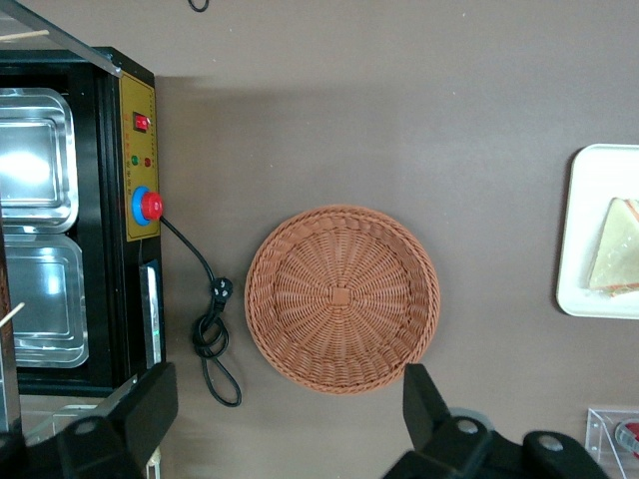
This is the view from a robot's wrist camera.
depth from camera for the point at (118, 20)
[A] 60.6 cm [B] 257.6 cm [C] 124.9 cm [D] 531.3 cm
[A]
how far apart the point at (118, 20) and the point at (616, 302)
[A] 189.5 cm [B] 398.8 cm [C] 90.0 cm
[C]
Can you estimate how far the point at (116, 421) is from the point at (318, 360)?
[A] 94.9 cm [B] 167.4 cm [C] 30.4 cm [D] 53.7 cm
[D]
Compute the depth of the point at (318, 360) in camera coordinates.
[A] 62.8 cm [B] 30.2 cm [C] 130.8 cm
[A]
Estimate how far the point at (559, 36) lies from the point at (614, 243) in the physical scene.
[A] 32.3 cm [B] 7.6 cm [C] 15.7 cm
[A]
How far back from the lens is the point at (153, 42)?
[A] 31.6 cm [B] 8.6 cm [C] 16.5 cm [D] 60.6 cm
[D]
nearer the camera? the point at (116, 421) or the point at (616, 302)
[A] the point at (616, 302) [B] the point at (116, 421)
[B]
